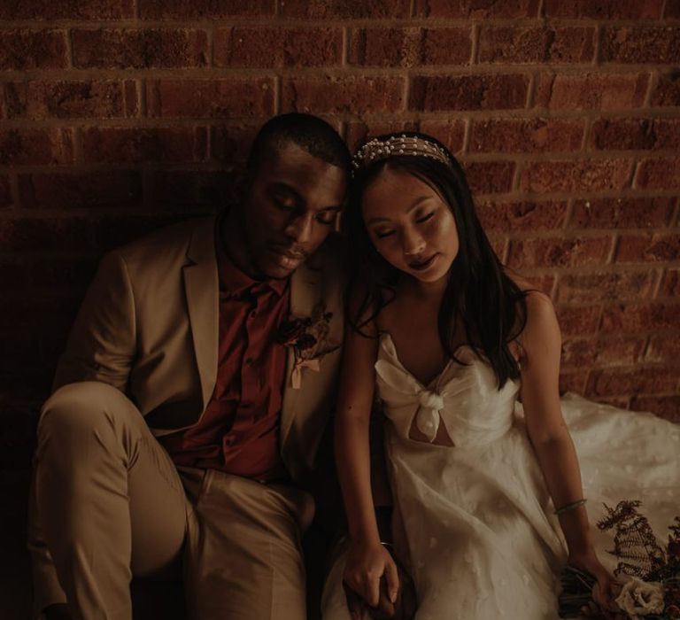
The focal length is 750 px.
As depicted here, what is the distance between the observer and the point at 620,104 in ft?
6.62

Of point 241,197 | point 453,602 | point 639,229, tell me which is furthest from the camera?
point 639,229

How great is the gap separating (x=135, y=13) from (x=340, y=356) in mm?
944

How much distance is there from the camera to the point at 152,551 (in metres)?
1.73

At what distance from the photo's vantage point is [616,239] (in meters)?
2.19

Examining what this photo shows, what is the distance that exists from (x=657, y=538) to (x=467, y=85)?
1.21 m

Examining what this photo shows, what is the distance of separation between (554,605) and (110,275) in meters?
1.22

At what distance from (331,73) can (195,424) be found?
93 cm

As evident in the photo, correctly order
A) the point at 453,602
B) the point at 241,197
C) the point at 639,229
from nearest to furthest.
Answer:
the point at 453,602
the point at 241,197
the point at 639,229

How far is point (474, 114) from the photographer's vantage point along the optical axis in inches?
77.0

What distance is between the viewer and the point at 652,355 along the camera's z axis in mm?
2385

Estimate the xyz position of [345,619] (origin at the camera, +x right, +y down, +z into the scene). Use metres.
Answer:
(0.01, 0.67, 1.62)

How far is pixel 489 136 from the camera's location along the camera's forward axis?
199 centimetres

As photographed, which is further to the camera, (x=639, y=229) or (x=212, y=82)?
(x=639, y=229)

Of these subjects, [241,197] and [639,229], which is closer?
[241,197]

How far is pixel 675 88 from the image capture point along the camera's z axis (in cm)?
203

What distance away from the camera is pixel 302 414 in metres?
1.90

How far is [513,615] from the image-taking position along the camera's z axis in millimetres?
1539

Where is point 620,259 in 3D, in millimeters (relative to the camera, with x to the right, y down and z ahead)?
(833, -151, 2221)

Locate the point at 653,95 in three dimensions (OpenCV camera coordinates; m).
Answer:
(0.85, -0.58, 2.02)

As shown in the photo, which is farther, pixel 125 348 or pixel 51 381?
pixel 51 381

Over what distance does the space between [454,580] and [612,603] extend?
0.32 metres

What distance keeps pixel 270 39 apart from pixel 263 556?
1.23 meters
